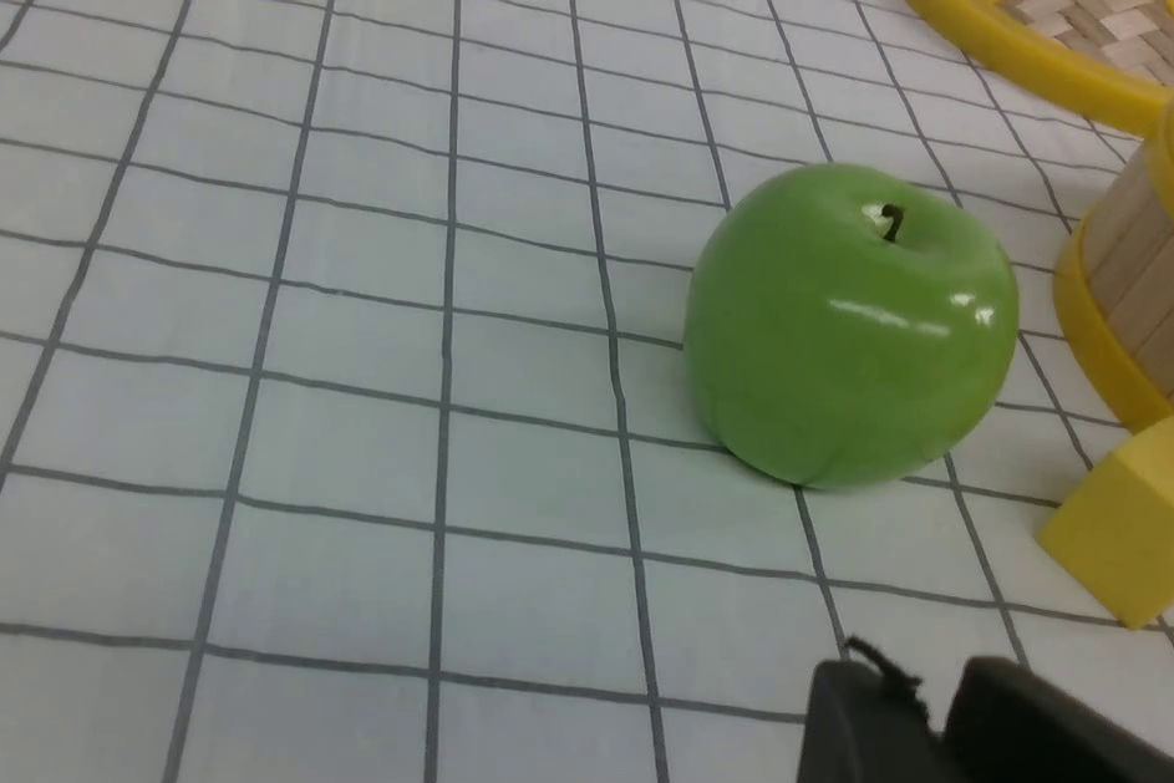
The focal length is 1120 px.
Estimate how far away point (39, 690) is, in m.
0.21
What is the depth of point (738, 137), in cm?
42.0
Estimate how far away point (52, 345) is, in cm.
27.3
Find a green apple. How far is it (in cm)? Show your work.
Location: (855, 294)
Edge pixels: (695, 272), (997, 391)
Apparent size = √((997 − 695)² + (391 − 272)²) = 325 px
True size ≈ 7.7 cm
Distance from the camera = focal length × true size / apparent size = 1120 × 7.7 / 325 = 26.5 cm
